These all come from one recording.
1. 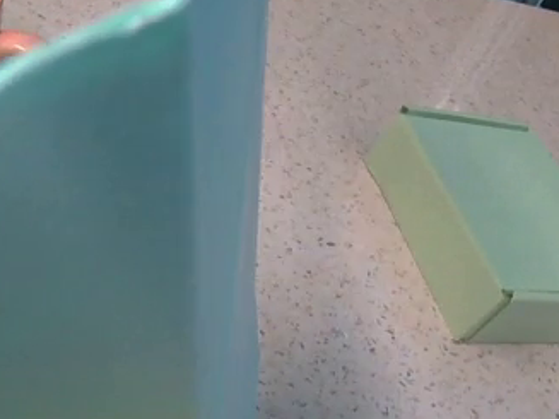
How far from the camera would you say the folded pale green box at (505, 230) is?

0.383 m.

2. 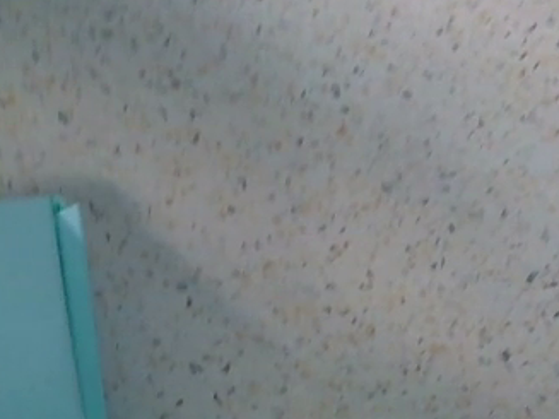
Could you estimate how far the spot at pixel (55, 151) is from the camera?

0.215 m.

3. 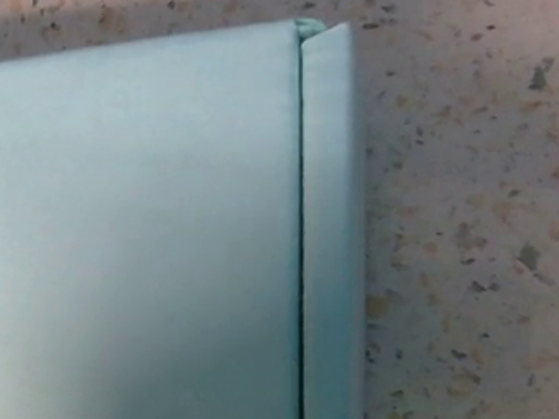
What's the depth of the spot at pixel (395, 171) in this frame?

0.128 m.

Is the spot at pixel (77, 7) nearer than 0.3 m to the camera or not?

Yes.

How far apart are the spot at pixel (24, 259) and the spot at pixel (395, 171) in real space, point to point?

0.068 m.

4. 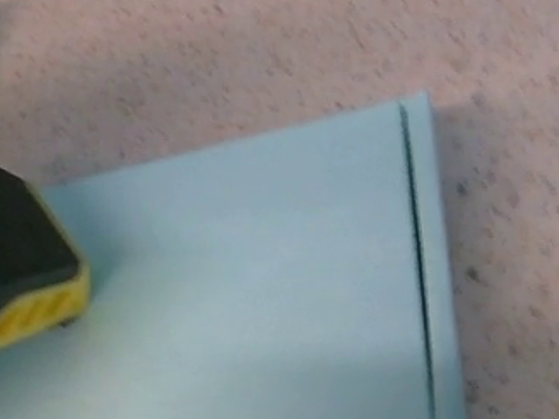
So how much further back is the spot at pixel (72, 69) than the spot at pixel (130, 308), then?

0.146 m.

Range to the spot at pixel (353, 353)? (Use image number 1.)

0.332 m.

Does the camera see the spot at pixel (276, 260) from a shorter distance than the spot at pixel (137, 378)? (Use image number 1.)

No.

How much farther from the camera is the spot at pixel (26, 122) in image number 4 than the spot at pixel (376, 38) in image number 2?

0.060 m.

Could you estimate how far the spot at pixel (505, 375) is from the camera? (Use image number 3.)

0.117 m.

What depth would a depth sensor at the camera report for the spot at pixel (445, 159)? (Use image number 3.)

0.127 m.

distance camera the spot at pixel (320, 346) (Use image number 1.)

0.328 m.

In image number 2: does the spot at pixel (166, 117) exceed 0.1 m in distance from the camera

Yes.

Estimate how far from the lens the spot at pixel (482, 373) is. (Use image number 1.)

0.355 m.

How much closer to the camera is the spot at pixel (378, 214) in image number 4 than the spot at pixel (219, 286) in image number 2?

0.034 m.

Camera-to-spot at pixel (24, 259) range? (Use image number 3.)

0.097 m.

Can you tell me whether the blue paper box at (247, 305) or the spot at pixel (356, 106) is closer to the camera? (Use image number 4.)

The blue paper box at (247, 305).

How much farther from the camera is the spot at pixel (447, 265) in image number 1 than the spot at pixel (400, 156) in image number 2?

0.125 m.

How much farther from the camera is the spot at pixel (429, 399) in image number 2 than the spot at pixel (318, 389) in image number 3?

0.143 m.

